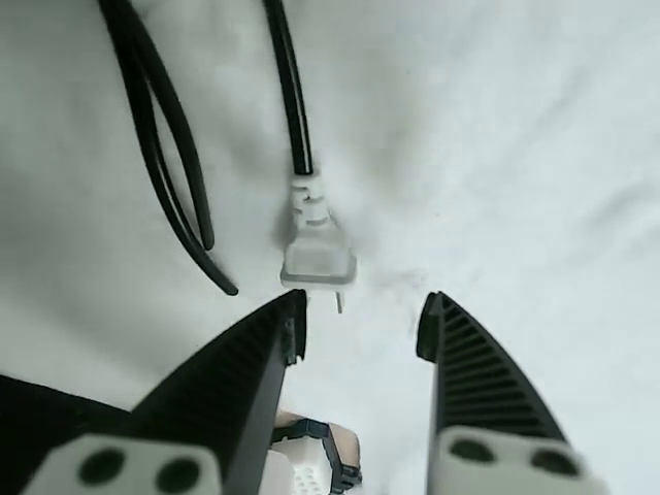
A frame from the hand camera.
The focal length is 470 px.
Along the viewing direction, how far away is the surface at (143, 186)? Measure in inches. 6 in
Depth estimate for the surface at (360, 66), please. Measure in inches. 4 in
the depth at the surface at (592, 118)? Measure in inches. 4 in
